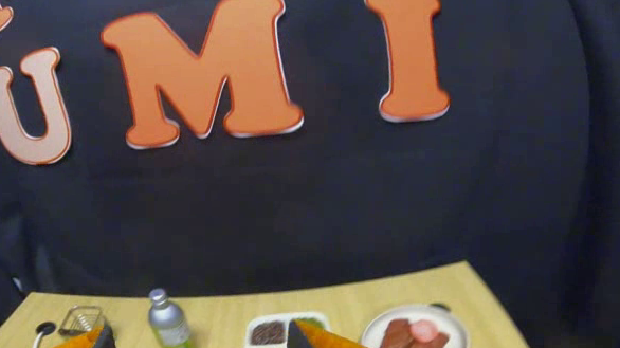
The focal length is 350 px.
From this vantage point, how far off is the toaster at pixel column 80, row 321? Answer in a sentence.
The toaster at pixel column 80, row 321 has a depth from the camera of 56.8 cm.
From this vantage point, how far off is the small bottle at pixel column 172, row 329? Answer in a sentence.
The small bottle at pixel column 172, row 329 has a depth from the camera of 47.3 cm.
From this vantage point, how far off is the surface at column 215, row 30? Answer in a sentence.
The surface at column 215, row 30 has a depth from the camera of 50.5 cm.
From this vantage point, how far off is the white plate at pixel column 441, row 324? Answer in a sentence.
The white plate at pixel column 441, row 324 has a depth from the camera of 57.7 cm.
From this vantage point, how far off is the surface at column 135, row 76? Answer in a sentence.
The surface at column 135, row 76 has a depth from the camera of 52.7 cm.
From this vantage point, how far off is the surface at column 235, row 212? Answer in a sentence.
The surface at column 235, row 212 has a depth from the camera of 66.7 cm.
